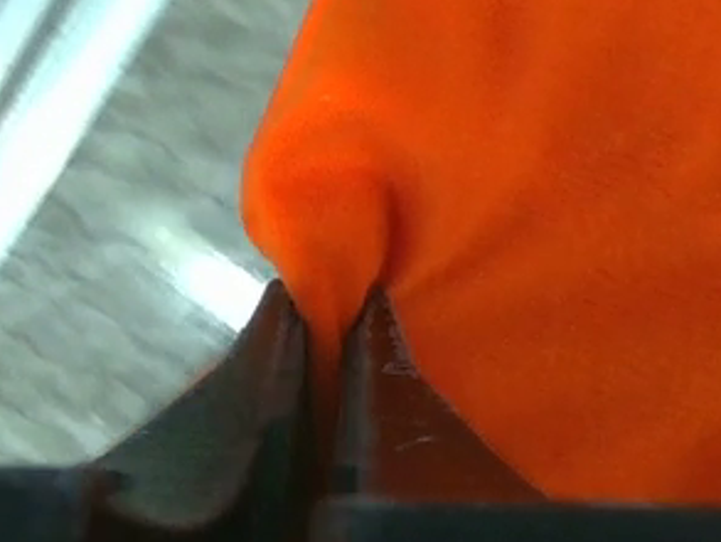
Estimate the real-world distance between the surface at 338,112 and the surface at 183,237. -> 2.2 inches
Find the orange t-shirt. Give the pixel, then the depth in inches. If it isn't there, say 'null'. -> 702,89, 5.9 inches
